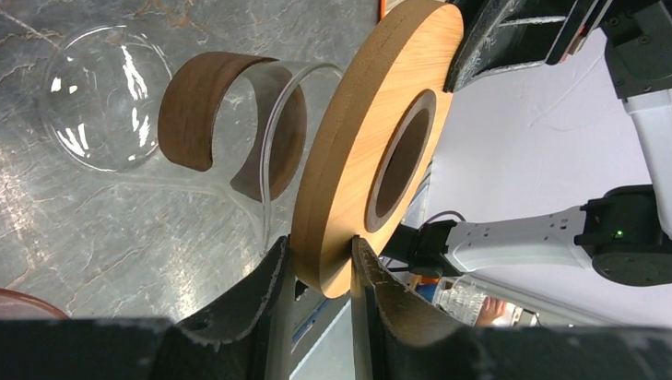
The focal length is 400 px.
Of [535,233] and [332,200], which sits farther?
[535,233]

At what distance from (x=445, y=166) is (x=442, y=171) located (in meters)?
0.015

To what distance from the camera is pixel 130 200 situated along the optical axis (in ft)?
0.808

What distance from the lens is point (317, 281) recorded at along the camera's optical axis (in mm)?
129

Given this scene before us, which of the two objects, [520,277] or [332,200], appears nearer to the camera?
[332,200]

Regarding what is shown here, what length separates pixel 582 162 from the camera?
787 mm

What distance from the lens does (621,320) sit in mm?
847

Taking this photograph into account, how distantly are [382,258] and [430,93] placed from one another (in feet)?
1.842

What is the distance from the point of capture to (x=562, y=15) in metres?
0.195

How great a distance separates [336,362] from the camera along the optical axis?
0.687 meters

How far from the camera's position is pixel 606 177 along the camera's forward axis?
0.778 meters

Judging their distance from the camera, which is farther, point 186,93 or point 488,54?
point 488,54

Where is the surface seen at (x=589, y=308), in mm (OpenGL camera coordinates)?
(551, -258, -870)

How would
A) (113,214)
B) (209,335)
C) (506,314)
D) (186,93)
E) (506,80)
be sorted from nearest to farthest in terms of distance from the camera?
1. (209,335)
2. (186,93)
3. (113,214)
4. (506,80)
5. (506,314)

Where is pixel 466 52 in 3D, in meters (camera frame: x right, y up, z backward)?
(0.055, 0.058, -0.169)

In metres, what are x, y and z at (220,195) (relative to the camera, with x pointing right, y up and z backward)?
(-0.093, -0.005, -0.320)

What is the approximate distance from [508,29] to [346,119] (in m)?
0.123

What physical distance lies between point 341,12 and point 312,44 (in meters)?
0.062

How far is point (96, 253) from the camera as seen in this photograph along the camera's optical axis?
23.5 cm

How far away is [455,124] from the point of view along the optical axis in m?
0.873

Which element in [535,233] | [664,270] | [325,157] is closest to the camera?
[325,157]

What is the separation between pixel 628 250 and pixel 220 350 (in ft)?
1.577

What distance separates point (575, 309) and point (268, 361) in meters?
1.014
